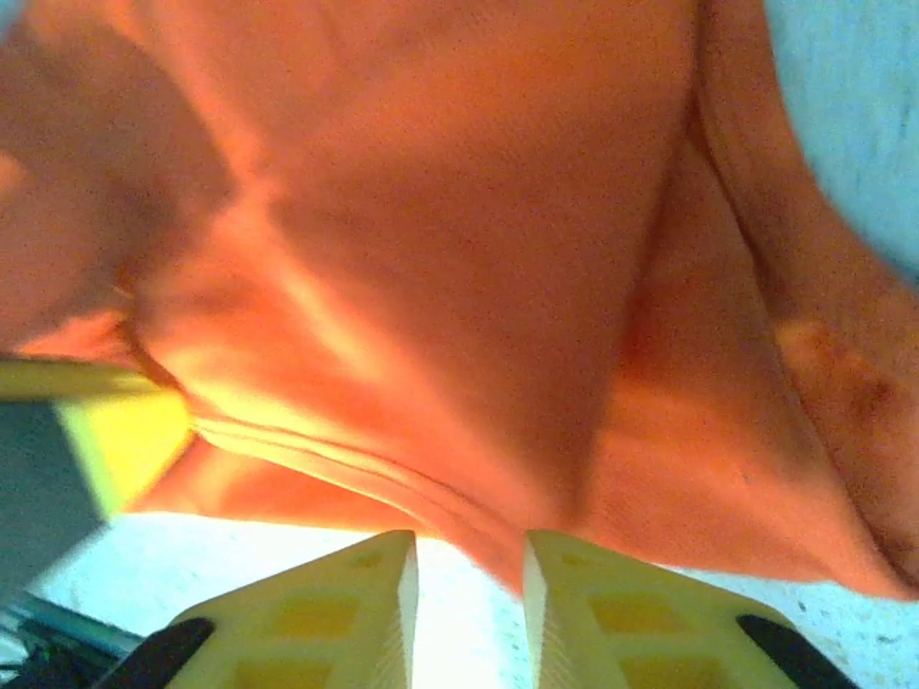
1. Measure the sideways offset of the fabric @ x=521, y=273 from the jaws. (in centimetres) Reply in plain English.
The lateral offset of the fabric @ x=521, y=273 from the gripper fingertips is 1.2 centimetres to the right.
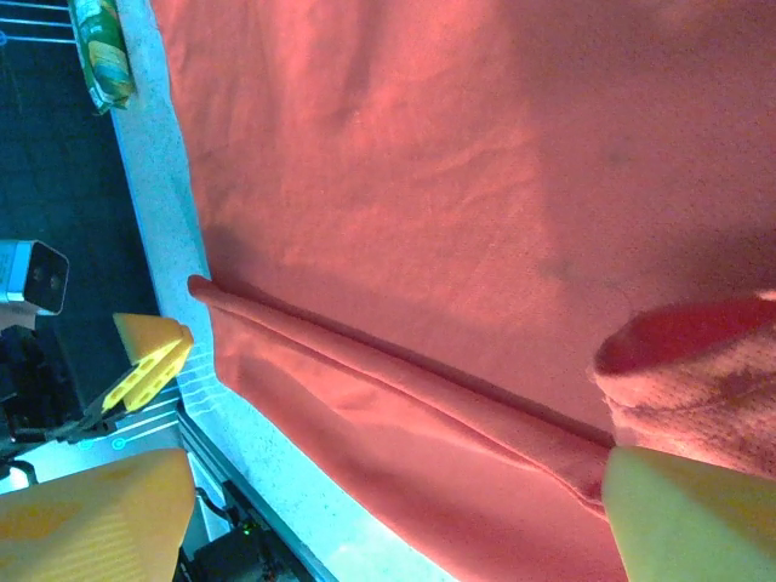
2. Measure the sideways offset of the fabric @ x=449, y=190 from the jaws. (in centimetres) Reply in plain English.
The lateral offset of the fabric @ x=449, y=190 from the gripper fingertips is 2.0 centimetres to the right.
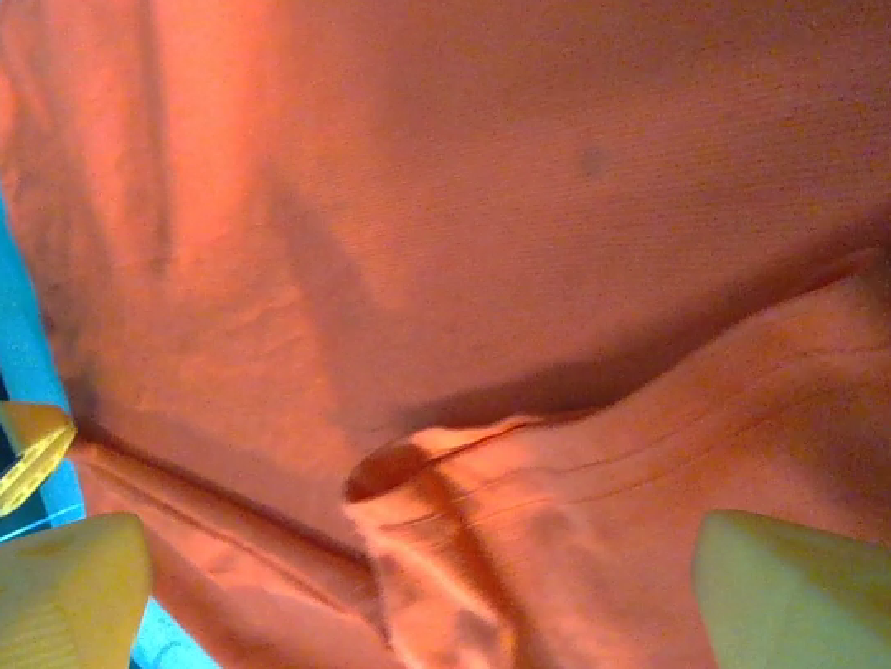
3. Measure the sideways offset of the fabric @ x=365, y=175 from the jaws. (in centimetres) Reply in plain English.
The lateral offset of the fabric @ x=365, y=175 from the gripper fingertips is 1.3 centimetres to the left.
